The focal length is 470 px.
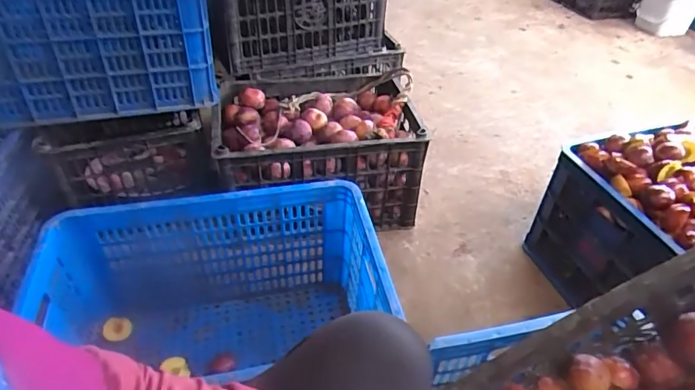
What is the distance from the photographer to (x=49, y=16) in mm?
868

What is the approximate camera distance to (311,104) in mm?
1222

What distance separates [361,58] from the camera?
1511 millimetres

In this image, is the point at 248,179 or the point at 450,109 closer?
the point at 248,179

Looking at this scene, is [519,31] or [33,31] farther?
[519,31]

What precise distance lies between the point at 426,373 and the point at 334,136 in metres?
0.71

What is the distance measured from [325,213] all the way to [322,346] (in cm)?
43.1

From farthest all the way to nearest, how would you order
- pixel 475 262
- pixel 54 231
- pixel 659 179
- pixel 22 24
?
pixel 475 262 → pixel 659 179 → pixel 22 24 → pixel 54 231

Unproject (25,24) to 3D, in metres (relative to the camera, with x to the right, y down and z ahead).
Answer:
(-0.586, -0.310, 0.860)

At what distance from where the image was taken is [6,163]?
0.98m

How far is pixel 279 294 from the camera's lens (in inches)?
41.62

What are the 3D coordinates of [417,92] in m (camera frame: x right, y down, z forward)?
(0.277, -0.408, 1.878)

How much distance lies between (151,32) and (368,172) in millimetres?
548

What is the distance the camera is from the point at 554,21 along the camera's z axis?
214.3cm

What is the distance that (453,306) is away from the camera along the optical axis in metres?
1.11

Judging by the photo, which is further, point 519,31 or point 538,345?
point 519,31

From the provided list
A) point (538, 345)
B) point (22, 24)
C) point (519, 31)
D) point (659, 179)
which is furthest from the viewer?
point (519, 31)

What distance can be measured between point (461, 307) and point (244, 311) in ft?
1.63

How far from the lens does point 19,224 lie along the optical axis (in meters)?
0.99

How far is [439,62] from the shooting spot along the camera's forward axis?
2.38 m

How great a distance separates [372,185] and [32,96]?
742 millimetres

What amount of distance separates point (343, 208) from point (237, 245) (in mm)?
222

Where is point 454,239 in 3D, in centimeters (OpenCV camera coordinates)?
(28.4, 12.0, 126.0)
